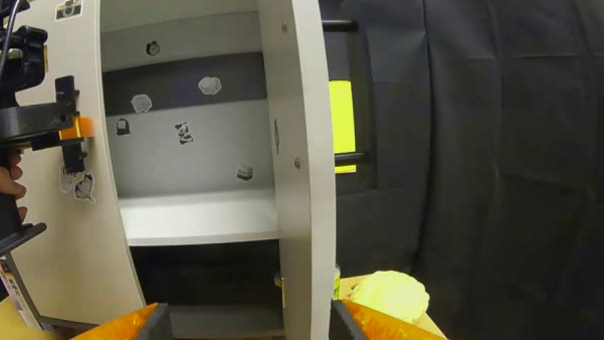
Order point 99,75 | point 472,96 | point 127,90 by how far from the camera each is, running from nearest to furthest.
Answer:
point 99,75, point 127,90, point 472,96

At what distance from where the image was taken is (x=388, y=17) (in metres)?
0.950

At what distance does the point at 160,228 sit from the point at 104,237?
0.303 feet

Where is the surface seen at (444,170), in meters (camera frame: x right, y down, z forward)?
(0.496, 0.004, 1.037)

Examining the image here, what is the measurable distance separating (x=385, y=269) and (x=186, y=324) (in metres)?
0.849

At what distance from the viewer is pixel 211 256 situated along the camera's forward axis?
719 mm

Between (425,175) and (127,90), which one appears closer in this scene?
(127,90)

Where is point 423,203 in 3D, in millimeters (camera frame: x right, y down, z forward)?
(447, 138, 1112)

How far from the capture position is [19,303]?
476 mm

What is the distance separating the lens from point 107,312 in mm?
449

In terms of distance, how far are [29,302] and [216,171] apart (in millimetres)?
545

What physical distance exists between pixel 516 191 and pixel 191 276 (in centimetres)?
92.4

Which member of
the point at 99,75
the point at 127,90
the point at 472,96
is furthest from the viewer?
the point at 472,96

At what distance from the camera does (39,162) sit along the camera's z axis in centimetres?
36.5

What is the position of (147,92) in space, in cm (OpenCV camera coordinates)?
(-33.1, -19.4, 62.2)

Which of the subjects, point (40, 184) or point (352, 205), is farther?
point (352, 205)

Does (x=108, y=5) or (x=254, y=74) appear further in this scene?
(x=254, y=74)

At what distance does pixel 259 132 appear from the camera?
2.264ft

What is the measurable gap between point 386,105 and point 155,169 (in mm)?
731

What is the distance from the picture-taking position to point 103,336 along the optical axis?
9.5 cm

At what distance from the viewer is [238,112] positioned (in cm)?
67.2

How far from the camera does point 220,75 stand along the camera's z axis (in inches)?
25.41

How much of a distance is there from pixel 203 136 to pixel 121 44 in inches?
12.07
